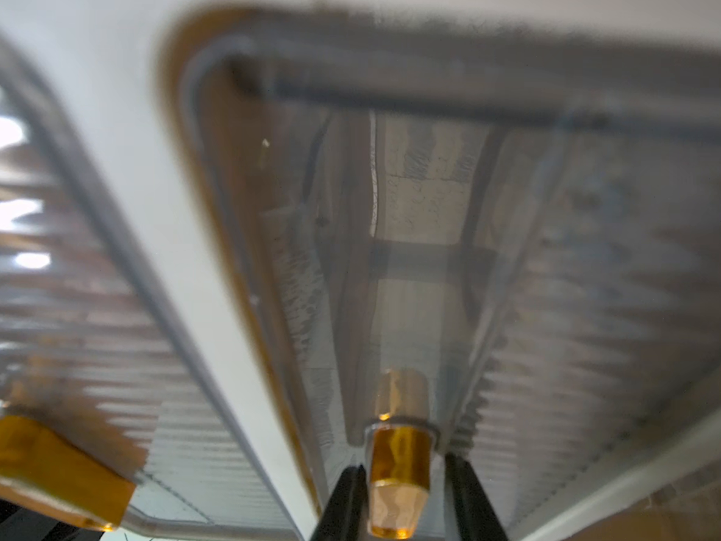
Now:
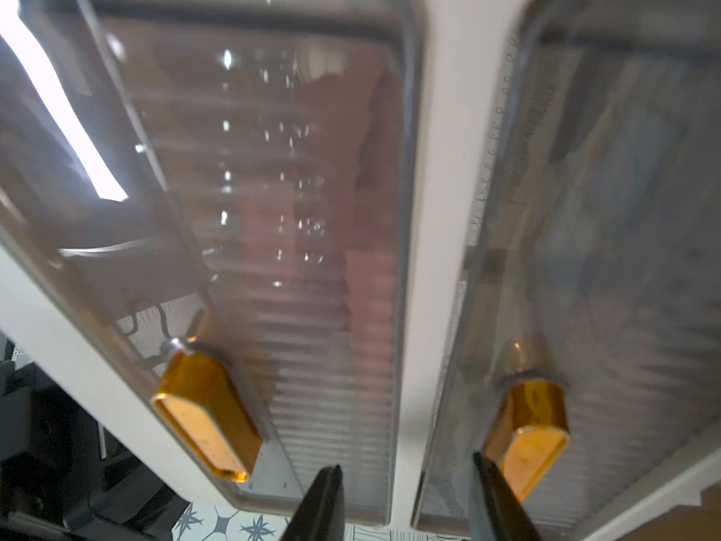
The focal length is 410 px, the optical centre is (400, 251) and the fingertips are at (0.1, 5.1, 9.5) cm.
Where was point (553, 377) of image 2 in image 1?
[419, 423]
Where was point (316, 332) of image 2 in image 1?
[138, 386]
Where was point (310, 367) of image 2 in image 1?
[152, 417]
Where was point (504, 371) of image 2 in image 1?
[373, 413]
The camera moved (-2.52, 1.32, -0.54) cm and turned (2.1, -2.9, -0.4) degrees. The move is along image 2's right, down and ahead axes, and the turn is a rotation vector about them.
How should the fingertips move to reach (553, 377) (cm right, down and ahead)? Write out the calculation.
In image 1: (419, 423)
Lens distortion: small
With the camera's turn undone = (419, 423) rotated by (-2.1, 2.9, 0.4) degrees = (439, 442)
Parallax in x = 439 − 553 = -114 px
Pixels from centre = 439 − 400 = 39 px
Depth = (focal length × move right − pixels from centre × move ahead) / parallax = (410 × (-2.52) − 39 × (-0.54)) / (-114) = (-1033.2 − (-21.06)) / (-114) = -1012.14 / (-114) = 8.9 cm
Right of the camera = (x − centre x) × depth / focal length = (553 − 400) × 8.9 / 410 = 3.3 cm
Down from the camera = (y − centre y) × depth / focal length = (377 − 251) × 8.9 / 410 = 2.7 cm
Offset = (right, down, depth) − fingertips = (3.3, 2.7, 8.9) − (0.1, 5.1, 9.5) = (3.2, -2.4, -0.6) cm
Is that point where the fingertips would close? no
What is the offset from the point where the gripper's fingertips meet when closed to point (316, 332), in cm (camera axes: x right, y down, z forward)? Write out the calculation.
In image 1: (138, 386)
Lens distortion: small
With the camera's turn undone = (138, 386) rotated by (-2.1, 2.9, 0.4) degrees = (162, 397)
Parallax in x = 162 − 316 = -154 px
Pixels from centre = 162 − 400 = -238 px
Depth = (focal length × move right − pixels from centre × move ahead) / parallax = (410 × (-2.52) − (-238) × (-0.54)) / (-154) = (-1033.2 − 128.52) / (-154) = -1161.72 / (-154) = 7.5 cm
Right of the camera = (x − centre x) × depth / focal length = (316 − 400) × 7.5 / 410 = -1.5 cm
Down from the camera = (y − centre y) × depth / focal length = (332 − 251) × 7.5 / 410 = 1.5 cm
Offset = (right, down, depth) − fingertips = (-1.5, 1.5, 7.5) − (0.1, 5.1, 9.5) = (-1.6, -3.6, -2.0) cm
Is that point where the fingertips would close? no
